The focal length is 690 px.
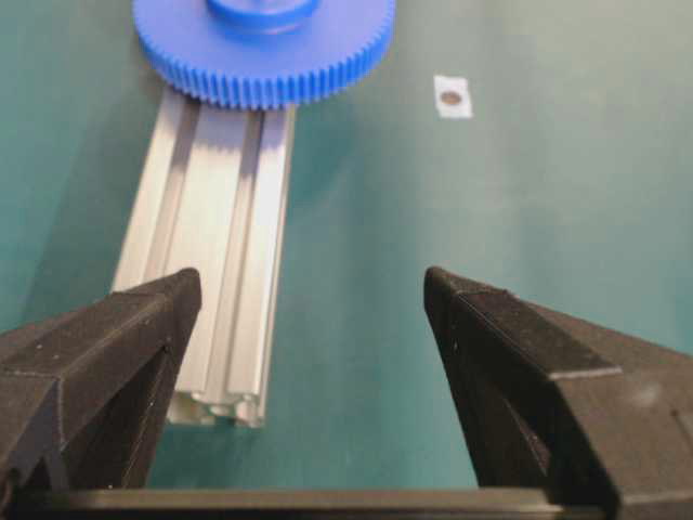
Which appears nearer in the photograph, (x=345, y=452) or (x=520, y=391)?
(x=520, y=391)

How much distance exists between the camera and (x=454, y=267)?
30.0cm

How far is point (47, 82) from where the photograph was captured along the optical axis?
1.200 ft

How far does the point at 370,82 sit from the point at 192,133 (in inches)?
4.30

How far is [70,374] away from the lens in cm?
10.0

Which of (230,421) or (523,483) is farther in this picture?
(230,421)

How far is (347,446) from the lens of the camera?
0.830ft

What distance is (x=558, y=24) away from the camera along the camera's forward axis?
1.329 ft

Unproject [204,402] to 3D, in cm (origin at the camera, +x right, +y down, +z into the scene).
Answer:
(-4.6, 5.2, 24.2)

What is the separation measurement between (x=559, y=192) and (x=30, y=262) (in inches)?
9.52

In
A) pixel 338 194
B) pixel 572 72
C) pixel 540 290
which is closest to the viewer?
pixel 540 290

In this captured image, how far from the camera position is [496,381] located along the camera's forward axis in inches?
4.57

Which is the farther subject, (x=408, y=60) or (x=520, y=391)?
(x=408, y=60)

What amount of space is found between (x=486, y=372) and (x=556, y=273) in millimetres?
190

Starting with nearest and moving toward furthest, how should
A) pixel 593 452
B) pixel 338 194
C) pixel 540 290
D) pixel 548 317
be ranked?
pixel 593 452
pixel 548 317
pixel 540 290
pixel 338 194

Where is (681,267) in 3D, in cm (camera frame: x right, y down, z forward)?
(15.3, 0.5, 30.2)

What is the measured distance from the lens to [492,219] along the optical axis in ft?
1.037

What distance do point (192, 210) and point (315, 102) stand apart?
108mm

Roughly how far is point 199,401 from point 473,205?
0.156 metres

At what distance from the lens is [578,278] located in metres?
0.298

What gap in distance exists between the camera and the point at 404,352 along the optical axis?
0.276 m

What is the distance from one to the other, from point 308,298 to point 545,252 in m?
0.107

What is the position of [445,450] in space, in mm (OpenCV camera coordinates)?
(41, 72, 254)
